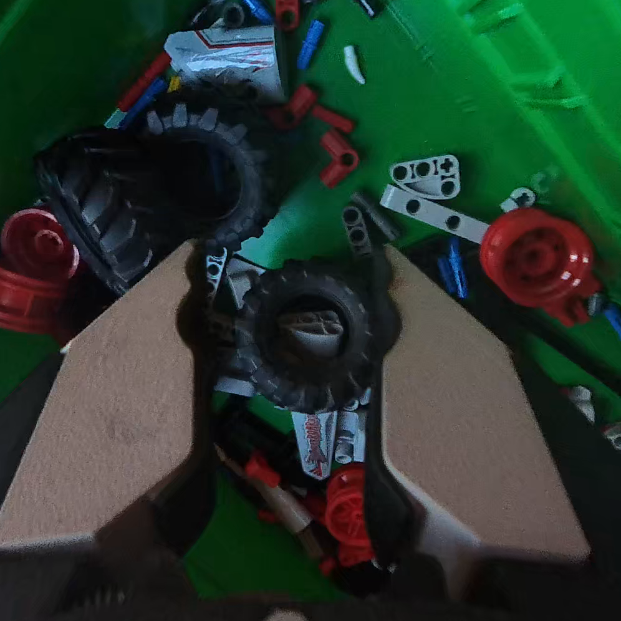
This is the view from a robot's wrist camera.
Now find how far pixel x=416, y=201 is from the small black tyre at pixel x=308, y=333. Answer in centimeters. Number only.
Answer: 7.7
what depth is the larger tyre at pixel x=173, y=181 at
Answer in centimeters. Number only.
Answer: 16.5
Looking at this photo, what's the depth of the small black tyre at pixel x=308, y=333, in centimeters? Number only.
Answer: 14.1
How far does pixel x=161, y=522 lie from the point of view of this shot, in centimeters? Number only.
Answer: 6.9
How far into the scene is pixel x=60, y=133, counting from the camera, in centimeters? Number only.
Answer: 16.5
